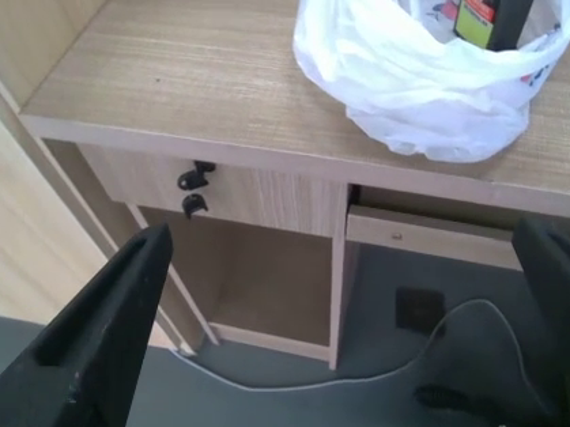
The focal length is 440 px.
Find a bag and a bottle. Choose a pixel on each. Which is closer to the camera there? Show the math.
Bag: at (437, 95), depth ≈ 33.2 cm
Bottle: at (491, 19), depth ≈ 40.4 cm
Depths: 33.2 < 40.4
Answer: bag
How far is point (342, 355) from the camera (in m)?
1.010
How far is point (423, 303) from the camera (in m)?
1.060
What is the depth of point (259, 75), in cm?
44.0
